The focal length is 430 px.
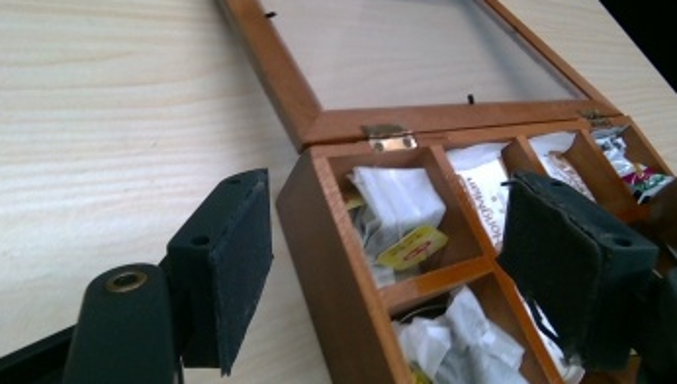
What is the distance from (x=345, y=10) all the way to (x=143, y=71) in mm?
144

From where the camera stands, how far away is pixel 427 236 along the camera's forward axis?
0.183 m

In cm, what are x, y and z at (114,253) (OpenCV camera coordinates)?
(-8.9, 2.5, 17.3)

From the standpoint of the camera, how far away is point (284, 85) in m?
0.196

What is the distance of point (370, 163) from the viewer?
0.189 meters

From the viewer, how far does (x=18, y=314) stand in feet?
0.498

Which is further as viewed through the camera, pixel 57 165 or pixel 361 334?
pixel 57 165

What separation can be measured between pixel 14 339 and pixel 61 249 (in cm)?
3.4

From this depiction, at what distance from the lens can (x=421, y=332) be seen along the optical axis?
162 mm

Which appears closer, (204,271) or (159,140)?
(204,271)

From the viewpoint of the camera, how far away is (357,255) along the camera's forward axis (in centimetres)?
15.5

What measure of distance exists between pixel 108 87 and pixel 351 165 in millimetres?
126

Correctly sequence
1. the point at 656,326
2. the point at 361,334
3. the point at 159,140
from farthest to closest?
1. the point at 159,140
2. the point at 361,334
3. the point at 656,326

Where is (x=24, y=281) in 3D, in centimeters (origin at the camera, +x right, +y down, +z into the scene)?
(-11.3, 3.2, 15.7)

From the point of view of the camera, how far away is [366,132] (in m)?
0.191

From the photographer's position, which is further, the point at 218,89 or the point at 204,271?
the point at 218,89

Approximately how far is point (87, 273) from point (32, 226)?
0.028 m

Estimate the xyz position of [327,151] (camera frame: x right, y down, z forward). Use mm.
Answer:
(-4, -17, 175)

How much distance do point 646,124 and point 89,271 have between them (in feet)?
1.624

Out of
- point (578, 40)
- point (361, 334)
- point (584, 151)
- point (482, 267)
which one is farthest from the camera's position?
point (578, 40)

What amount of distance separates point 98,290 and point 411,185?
147mm

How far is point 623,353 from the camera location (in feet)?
0.238

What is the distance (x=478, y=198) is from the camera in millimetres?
217
